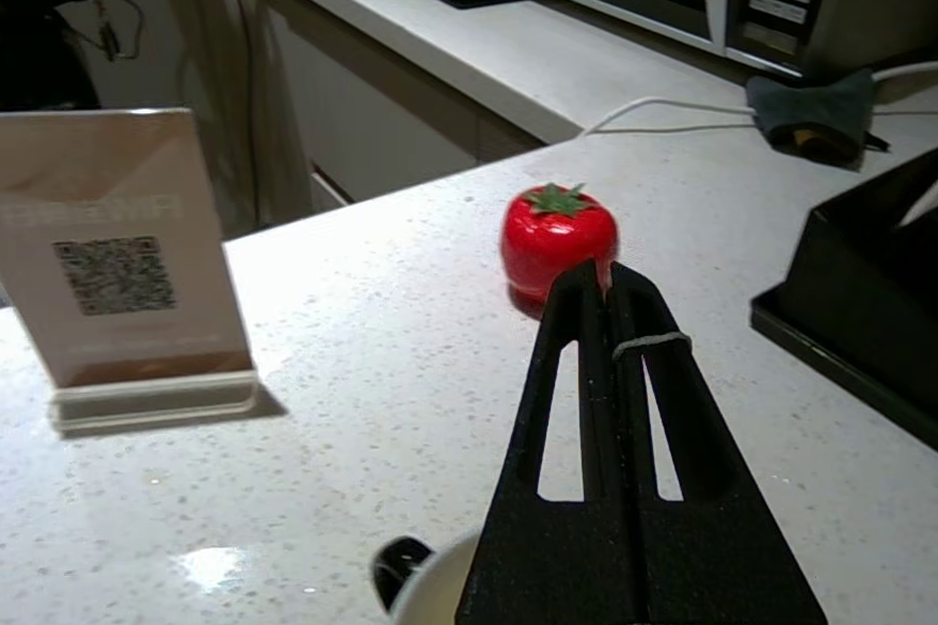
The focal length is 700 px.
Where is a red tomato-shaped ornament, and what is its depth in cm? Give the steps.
Pixel: (558, 235)
Edges: (500, 251), (616, 228)
Span in pixels = √((616 − 500)² + (251 − 228)²) = 118 px
Actual span ≈ 7.3 cm
Depth = focal length × actual span ÷ span in pixels = 700 × 7.3 ÷ 118 = 43.3 cm
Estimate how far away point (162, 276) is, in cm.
33.3
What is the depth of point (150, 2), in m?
1.358
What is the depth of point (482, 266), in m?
0.484
